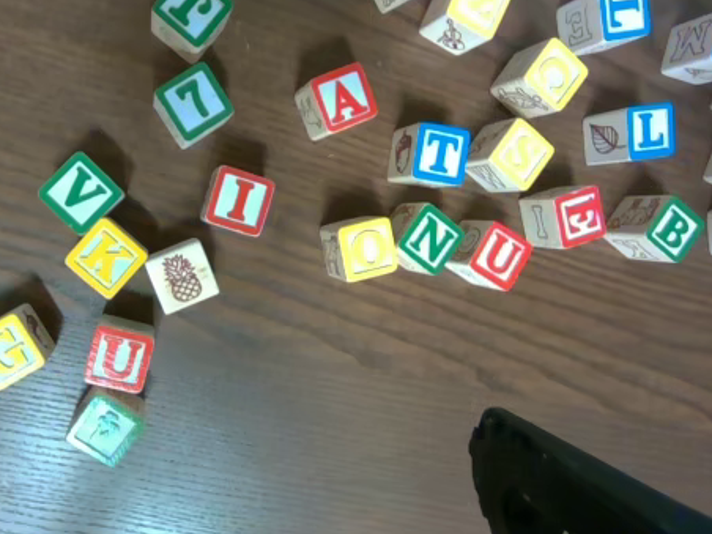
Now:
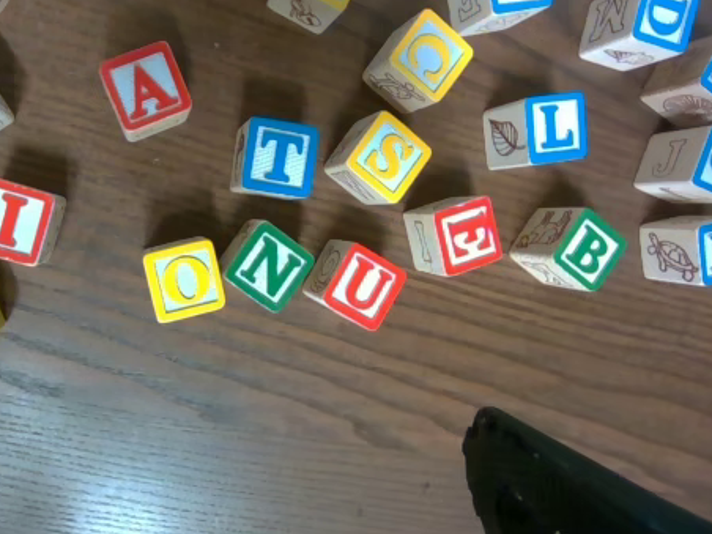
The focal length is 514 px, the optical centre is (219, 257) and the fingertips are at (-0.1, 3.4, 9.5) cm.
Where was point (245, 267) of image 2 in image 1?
[413, 239]
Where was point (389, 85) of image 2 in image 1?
[517, 97]
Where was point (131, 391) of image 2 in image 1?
[305, 340]
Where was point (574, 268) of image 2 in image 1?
[662, 243]
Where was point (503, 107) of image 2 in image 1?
[604, 114]
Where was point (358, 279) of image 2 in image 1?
[496, 250]
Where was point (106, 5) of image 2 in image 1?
[296, 32]
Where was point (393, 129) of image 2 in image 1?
[525, 132]
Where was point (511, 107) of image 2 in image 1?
[612, 114]
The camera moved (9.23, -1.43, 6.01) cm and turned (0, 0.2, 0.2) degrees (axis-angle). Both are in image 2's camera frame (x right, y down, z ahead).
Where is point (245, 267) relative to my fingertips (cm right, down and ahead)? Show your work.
Match in image 1: (413, 239)
Lens distortion: small
Without the rotation = (413, 239) rotated by (0, -0.2, -0.2) degrees = (411, 238)
Shift in x = 411 - 245 = 166 px
Pixels from centre = 411 - 219 = 192 px
Depth = (focal length × move right - pixels from centre × move ahead) / shift = (514 × 9.23 - 192 × 6.01) / 166 = (4744.22 - 1153.92) / 166 = 3590.3 / 166 = 21.6 cm
Right of the camera = (x - centre x) × depth / focal length = (245 - 219) × 21.6 / 514 = 1.1 cm
Down from the camera = (y - centre y) × depth / focal length = (267 - 257) × 21.6 / 514 = 0.4 cm
From the fingertips = (right, down, depth) - fingertips = (1.1, 0.4, 21.6) - (-0.1, 3.4, 9.5) = (1.2, -3.0, 12.1) cm
Between the fingers? no
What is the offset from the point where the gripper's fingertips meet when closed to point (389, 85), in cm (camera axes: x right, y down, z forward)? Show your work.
Match in image 1: (517, 97)
Lens distortion: small
Without the rotation = (517, 97) rotated by (0, -0.2, -0.2) degrees = (514, 96)
Shift in x = 514 - 389 = 125 px
Pixels from centre = 514 - 219 = 295 px
Depth = (focal length × move right - pixels from centre × move ahead) / shift = (514 × 9.23 - 295 × 6.01) / 125 = (4744.22 - 1772.95) / 125 = 2971.27 / 125 = 23.8 cm
Right of the camera = (x - centre x) × depth / focal length = (389 - 219) × 23.8 / 514 = 7.9 cm
Down from the camera = (y - centre y) × depth / focal length = (85 - 257) × 23.8 / 514 = -8.0 cm
From the fingertips = (right, down, depth) - fingertips = (7.9, -8.0, 23.8) - (-0.1, 3.4, 9.5) = (8.0, -11.4, 14.3) cm
Between the fingers? no
